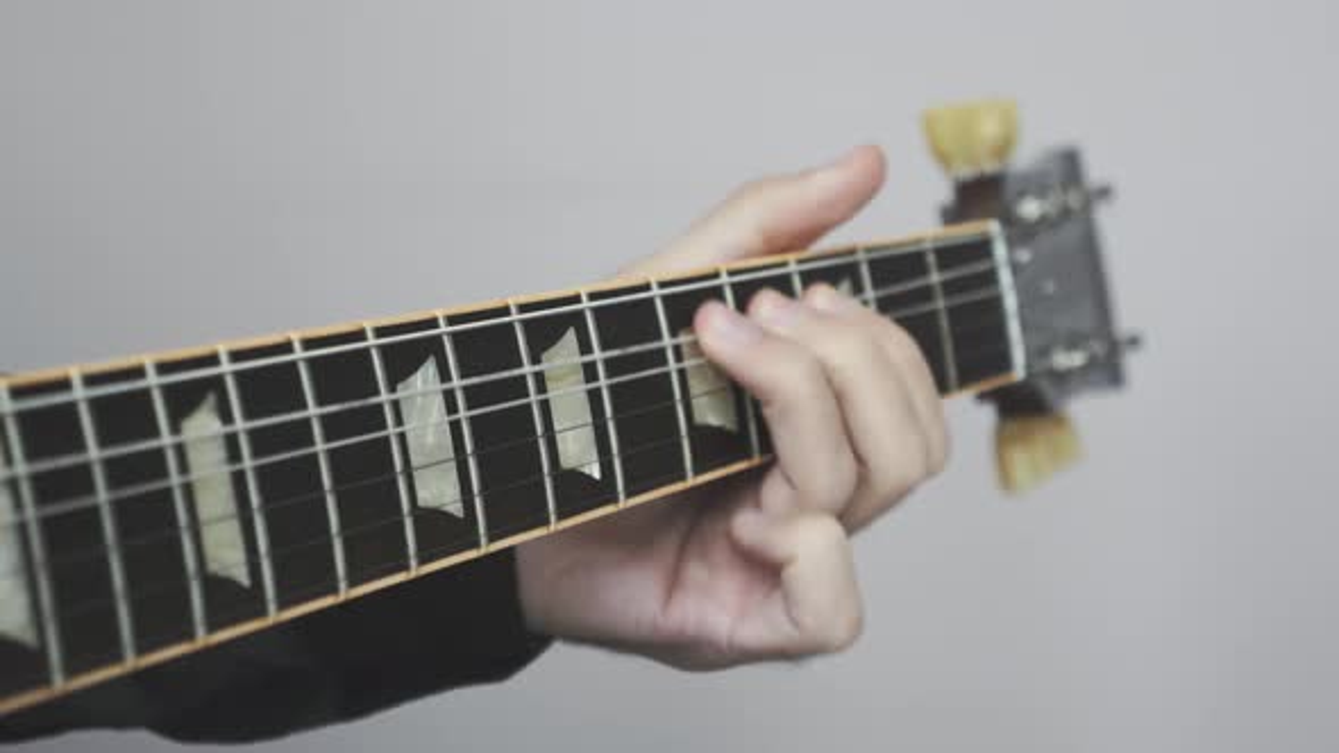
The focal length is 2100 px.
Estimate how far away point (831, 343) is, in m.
0.560
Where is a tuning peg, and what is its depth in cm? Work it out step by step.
Pixel: (972, 137)
Edge pixels: (931, 144), (1017, 128)
Apparent size = √((1017 − 931)² + (144 − 128)²) = 87 px
Real size ≈ 2.8 cm
Distance = focal length × real size / apparent size = 2100 × 2.8 / 87 = 67.6 cm
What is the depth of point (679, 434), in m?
0.541
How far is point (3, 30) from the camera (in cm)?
62.9
